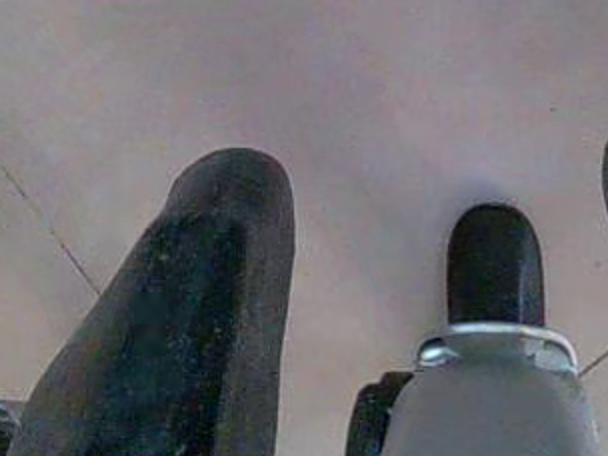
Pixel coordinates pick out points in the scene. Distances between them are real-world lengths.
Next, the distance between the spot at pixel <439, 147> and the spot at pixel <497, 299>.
0.125 m.

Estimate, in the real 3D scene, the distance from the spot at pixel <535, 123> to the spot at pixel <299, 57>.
0.197 m.

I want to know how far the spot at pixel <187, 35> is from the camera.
0.674 m.

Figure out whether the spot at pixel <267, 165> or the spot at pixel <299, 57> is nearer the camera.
The spot at pixel <267, 165>.

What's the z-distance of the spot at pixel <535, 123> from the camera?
0.608 m.

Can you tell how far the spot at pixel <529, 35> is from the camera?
0.600 m.

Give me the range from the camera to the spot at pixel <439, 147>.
0.630 m.

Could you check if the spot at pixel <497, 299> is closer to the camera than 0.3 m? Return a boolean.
False

